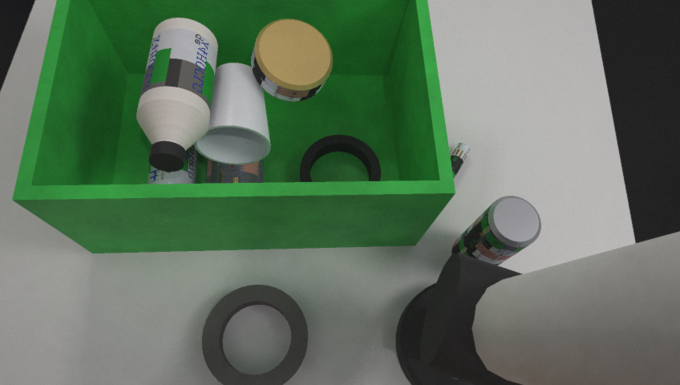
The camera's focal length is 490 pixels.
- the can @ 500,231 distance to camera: 468 mm
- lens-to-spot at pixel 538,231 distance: 472 mm
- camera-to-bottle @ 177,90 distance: 437 mm
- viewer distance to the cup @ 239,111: 488 mm
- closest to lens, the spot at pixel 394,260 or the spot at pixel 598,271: the spot at pixel 598,271
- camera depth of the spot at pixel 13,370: 514 mm
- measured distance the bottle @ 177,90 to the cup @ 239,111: 69 mm
